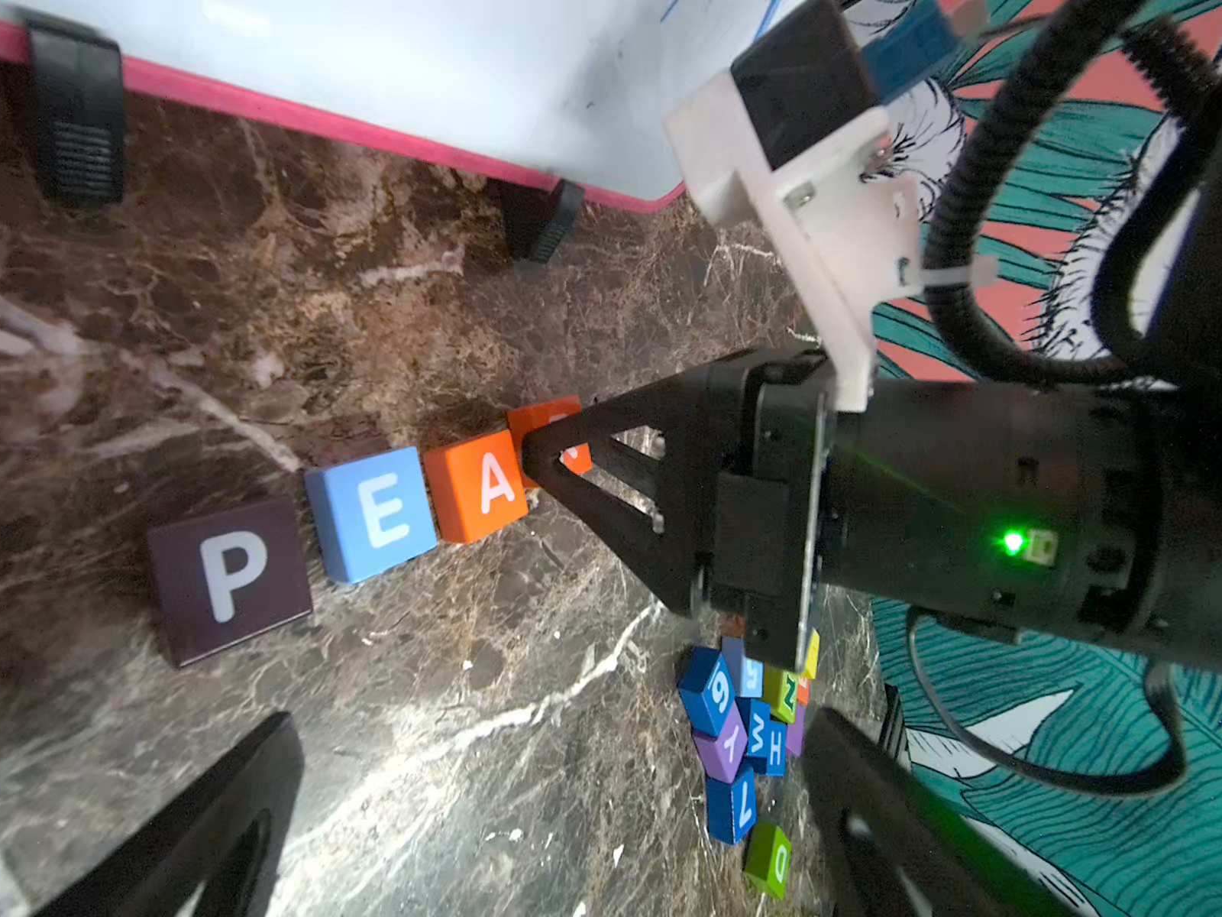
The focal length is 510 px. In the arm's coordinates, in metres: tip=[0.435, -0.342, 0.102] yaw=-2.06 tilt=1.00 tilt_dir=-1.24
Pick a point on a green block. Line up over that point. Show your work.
Green block: at (769, 848)
Going straight down, the gripper lands at: (349, 671)
Error right in the picture ≈ 0.270 m
Error up in the picture ≈ -0.135 m
Picture right, in the arm's axes = (cos(yaw), sin(yaw)) = (cos(-2.06), sin(-2.06)) = (-0.470, -0.883)
Picture up, in the arm's axes = (-sin(yaw), cos(yaw)) = (0.883, -0.470)
Move = error right * picture right + error up * picture up = 0.270 * (-0.470, -0.883) + (-0.135) * (0.883, -0.470) = (-0.246, -0.175) m
Goal = tip + move = (0.435, -0.342) + (-0.246, -0.175) = (0.189, -0.517) m
Length of the move = sqrt((-0.246)^2 + (-0.175)^2) = 0.302 m
Lined up before the move (within 0.02 m)? 0.302 >= 0.02, so no
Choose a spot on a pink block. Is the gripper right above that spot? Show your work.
Pink block: at (723, 750)
Going straight down, the gripper lands at: (349, 671)
Error right in the picture ≈ 0.207 m
Error up in the picture ≈ -0.067 m
Picture right, in the arm's axes = (cos(yaw), sin(yaw)) = (cos(-2.06), sin(-2.06)) = (-0.470, -0.883)
Picture up, in the arm's axes = (-sin(yaw), cos(yaw)) = (0.883, -0.470)
Move = error right * picture right + error up * picture up = 0.207 * (-0.470, -0.883) + (-0.067) * (0.883, -0.470) = (-0.156, -0.151) m
Goal = tip + move = (0.435, -0.342) + (-0.156, -0.151) = (0.279, -0.493) m
Length of the move = sqrt((-0.156)^2 + (-0.151)^2) = 0.217 m
Lined up (within 0.02 m)? 0.217 >= 0.02, so no
